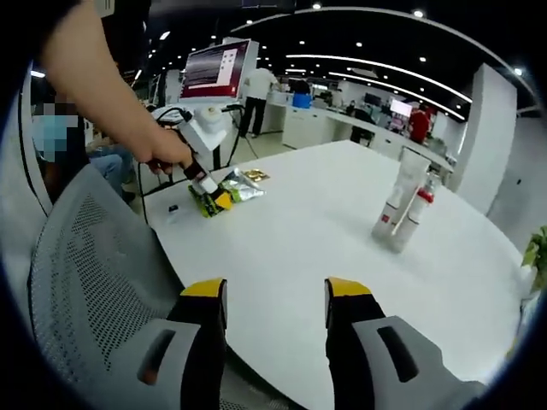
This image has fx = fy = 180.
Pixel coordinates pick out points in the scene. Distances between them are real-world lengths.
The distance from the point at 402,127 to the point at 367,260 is 5325mm.
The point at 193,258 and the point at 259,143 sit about 3213mm from each other.
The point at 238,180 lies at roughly 465mm from the camera.
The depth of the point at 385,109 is 4094mm.
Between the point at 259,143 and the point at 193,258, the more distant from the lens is the point at 259,143.
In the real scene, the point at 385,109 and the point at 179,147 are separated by 5758mm, point to point.
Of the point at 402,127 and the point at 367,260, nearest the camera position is the point at 367,260.
